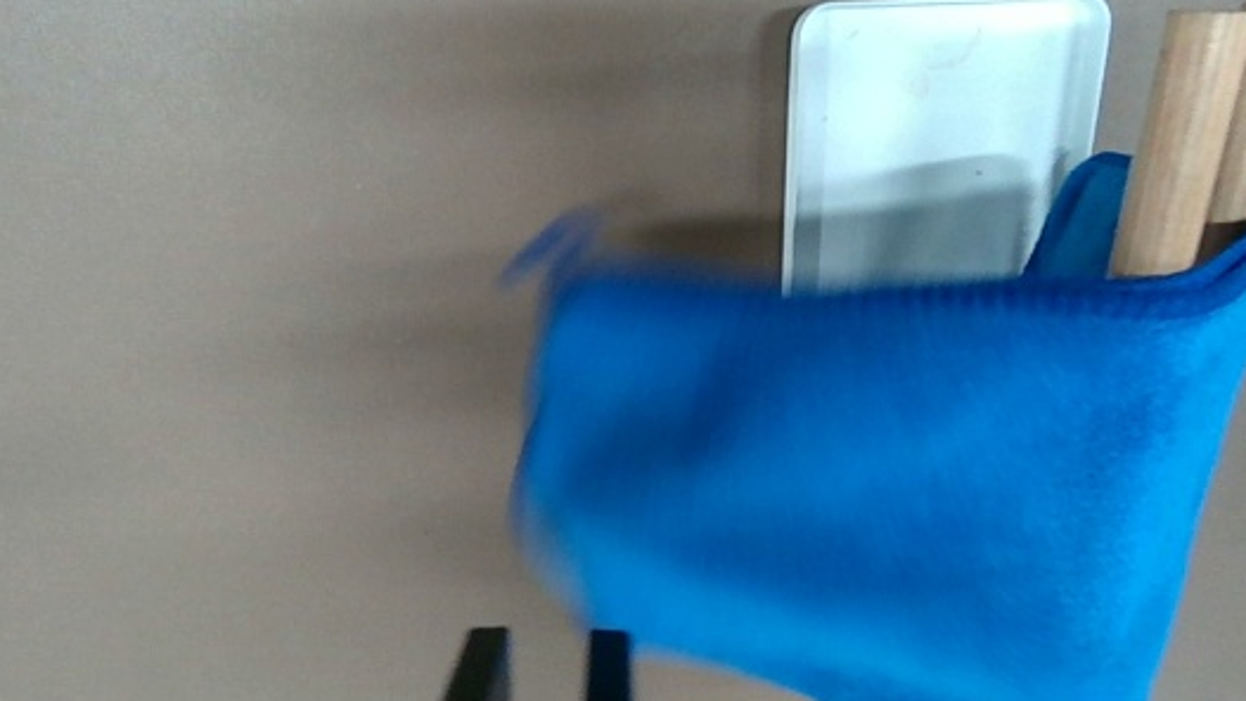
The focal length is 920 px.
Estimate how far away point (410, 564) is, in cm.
34.1
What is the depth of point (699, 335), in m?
0.231
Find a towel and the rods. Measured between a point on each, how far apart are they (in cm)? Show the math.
Towel: pixel (906, 510), depth: about 21.9 cm
Rods: pixel (1180, 107), depth: about 17.7 cm
Gap in the image plane: about 9.3 cm
Depth gap = 21.9 - 17.7 = 4.2 cm
Total distance = sqrt(gap in the image plane^2 + depth gap^2) = sqrt(9.3^2 + 4.2^2) = 10.2 cm
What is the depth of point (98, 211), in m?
0.280
